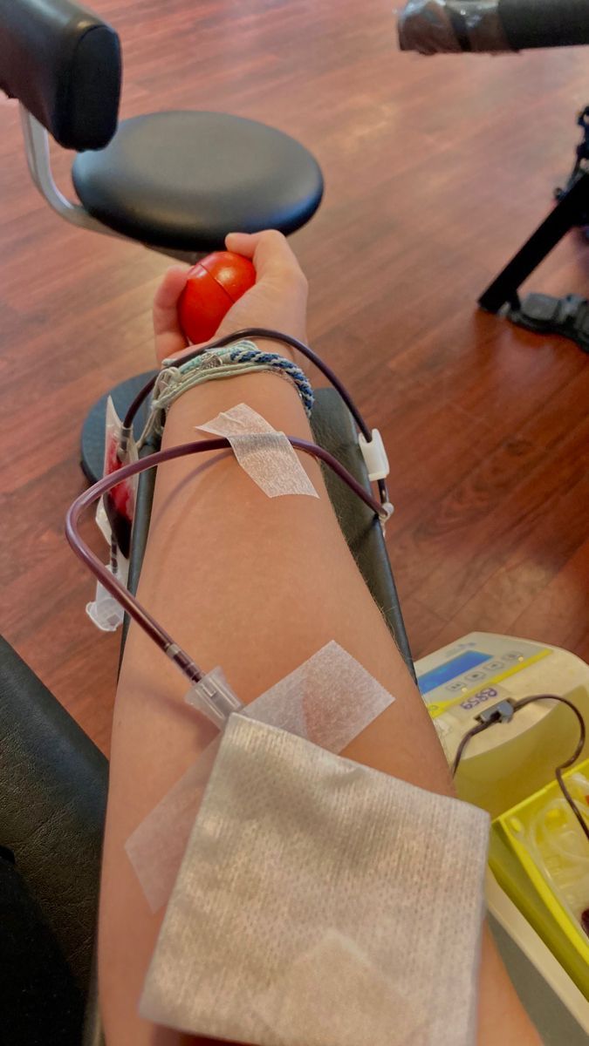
If I'm looking through this camera, how far away is the red squeeze ball? I need it in m. A rough figure will do. Tell me briefly. -> Close to 0.45 m.
What's the range from the camera to the blue woven bracelet @ (x=256, y=360)? I need it in m. A rough figure will do. Answer in a sentence. -> I'd estimate 0.39 m.
Looking at this photo, what's the depth of point (x=298, y=846)? I need it in m. A rough figure will do. Tell me briefly. -> Close to 0.24 m.
Say the depth of the surgical tape on arm @ (x=288, y=707). I need it in m. A rough figure will do. Tell me briefly. -> Close to 0.28 m.
Determine whether point (x=484, y=725) is located at a distance greater than 0.99 m from the camera. (yes/no) -> no
Guess how far point (x=221, y=528) is from the lens. I need it in m. A rough figure will do. Tell me briefly. -> Close to 0.34 m.
please estimate depth for point (x=257, y=259)
I need it in m. A rough figure will do. Answer in a sentence. -> Its depth is about 0.47 m.
how far is it the surgical tape on arm @ (x=288, y=707) to point (x=298, y=846)
I need it in m. A rough figure will do. Tell me briefly. -> Around 0.05 m, point to point.
